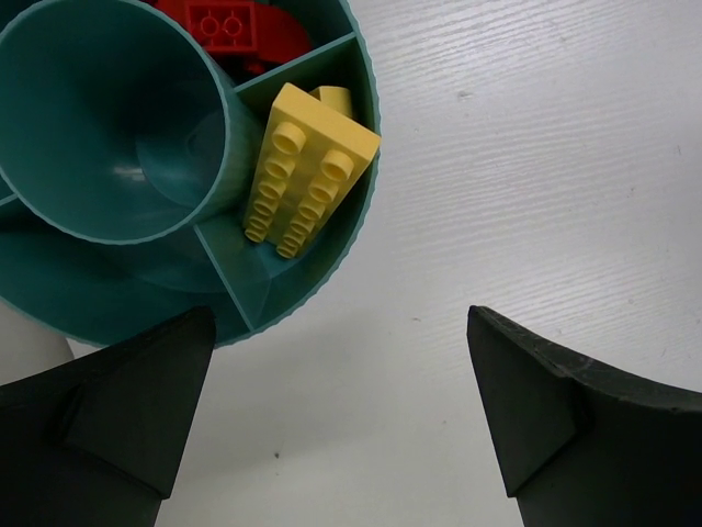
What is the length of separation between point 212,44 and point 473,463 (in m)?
0.28

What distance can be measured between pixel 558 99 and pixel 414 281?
128 mm

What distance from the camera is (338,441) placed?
10.63 inches

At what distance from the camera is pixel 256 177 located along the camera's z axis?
0.500ft

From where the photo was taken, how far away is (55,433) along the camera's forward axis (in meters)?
0.07

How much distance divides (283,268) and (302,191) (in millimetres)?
63

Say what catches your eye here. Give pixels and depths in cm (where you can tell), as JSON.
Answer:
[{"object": "red brick", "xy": [225, 24], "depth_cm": 15.1}, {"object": "teal bowl", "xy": [110, 132]}]

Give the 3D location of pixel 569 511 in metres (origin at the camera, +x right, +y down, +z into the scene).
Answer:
(0.042, 0.047, 0.083)

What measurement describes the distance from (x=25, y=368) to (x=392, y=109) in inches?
9.93

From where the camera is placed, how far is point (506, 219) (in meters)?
0.25

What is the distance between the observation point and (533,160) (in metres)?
0.24

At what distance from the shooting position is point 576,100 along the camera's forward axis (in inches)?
9.28

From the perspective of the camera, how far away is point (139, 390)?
0.10 m

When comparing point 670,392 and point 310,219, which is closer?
point 670,392

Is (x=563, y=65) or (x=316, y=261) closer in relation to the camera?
(x=316, y=261)

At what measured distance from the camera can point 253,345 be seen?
25.1 centimetres

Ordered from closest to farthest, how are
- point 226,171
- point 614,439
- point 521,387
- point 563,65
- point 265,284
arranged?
1. point 614,439
2. point 521,387
3. point 226,171
4. point 265,284
5. point 563,65

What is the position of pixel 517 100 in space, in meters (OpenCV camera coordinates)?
(0.089, -0.092, 0.233)
